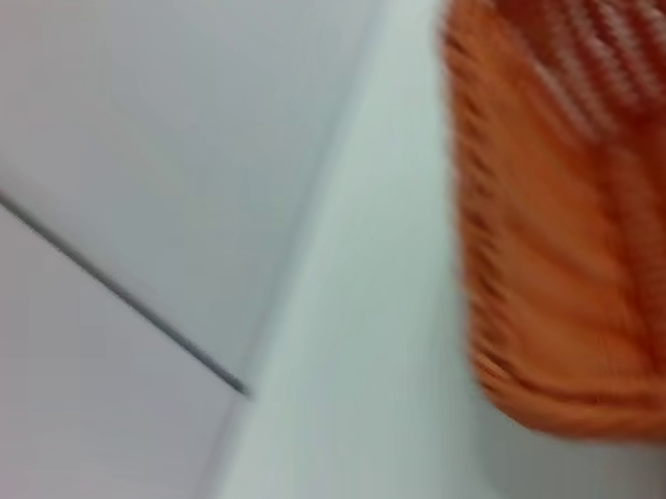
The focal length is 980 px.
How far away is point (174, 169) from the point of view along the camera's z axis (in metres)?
0.424

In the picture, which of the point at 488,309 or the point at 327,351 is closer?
the point at 488,309

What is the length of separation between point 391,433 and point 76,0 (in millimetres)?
210

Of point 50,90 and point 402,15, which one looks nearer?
point 50,90

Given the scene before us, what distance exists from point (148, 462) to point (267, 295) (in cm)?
10.1

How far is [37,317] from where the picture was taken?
1.192 ft

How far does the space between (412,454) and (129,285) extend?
0.132 m

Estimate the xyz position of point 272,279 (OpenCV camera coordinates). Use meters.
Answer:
(-0.029, 0.014, 0.474)

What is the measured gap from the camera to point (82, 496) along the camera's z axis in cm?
38.1

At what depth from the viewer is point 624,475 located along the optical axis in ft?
1.119

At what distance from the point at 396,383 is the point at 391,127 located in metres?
0.150

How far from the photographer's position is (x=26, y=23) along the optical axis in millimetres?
365

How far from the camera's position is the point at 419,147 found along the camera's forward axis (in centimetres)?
48.5

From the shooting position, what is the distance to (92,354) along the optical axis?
38.3 cm

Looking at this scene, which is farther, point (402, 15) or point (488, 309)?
point (402, 15)

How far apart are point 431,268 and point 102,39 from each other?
168 mm

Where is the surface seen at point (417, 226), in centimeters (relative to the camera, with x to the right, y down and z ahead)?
(3.9, -1.1, 45.4)

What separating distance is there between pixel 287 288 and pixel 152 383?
9.0 centimetres

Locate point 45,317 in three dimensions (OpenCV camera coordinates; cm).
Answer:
(-10.5, 2.5, 36.6)

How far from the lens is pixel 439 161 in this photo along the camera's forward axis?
1.548 ft

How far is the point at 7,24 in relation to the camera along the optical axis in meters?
0.359
